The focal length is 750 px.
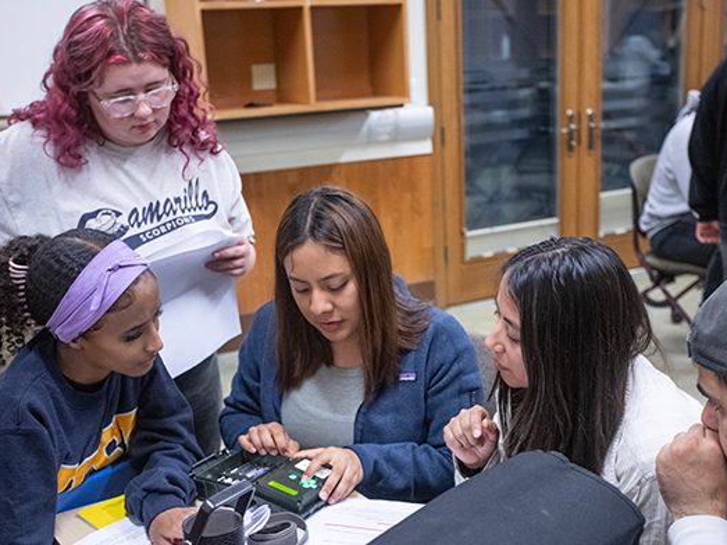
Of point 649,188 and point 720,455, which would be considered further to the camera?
point 649,188

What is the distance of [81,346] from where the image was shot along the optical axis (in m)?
1.33

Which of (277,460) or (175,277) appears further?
(175,277)

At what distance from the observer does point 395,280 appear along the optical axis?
5.51 feet

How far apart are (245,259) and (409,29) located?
264 centimetres

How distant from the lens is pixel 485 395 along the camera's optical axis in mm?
1664

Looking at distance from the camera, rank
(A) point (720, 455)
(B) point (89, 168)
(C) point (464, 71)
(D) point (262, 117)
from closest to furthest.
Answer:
(A) point (720, 455), (B) point (89, 168), (D) point (262, 117), (C) point (464, 71)

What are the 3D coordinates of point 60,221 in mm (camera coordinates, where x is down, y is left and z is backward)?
(-108, 646, -1625)

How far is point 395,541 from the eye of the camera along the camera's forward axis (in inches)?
19.9

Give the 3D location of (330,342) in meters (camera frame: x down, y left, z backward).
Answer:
(0.15, 0.07, -1.62)

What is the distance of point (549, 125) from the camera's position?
4710 millimetres

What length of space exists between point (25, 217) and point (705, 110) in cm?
225

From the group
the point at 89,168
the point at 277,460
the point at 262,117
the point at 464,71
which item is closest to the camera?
the point at 277,460

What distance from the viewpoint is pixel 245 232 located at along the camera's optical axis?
76.4 inches

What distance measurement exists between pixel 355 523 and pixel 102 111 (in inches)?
39.2

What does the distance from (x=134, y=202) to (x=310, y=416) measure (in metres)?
0.62

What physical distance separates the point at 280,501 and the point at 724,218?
2.16 metres

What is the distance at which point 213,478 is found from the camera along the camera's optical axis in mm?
1327

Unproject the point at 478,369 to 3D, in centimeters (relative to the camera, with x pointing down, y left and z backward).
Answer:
(21, -25, -158)

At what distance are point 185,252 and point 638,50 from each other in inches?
164

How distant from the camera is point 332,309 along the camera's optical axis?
4.90 ft

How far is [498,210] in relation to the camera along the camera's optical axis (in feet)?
15.5

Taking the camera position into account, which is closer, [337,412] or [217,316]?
[337,412]
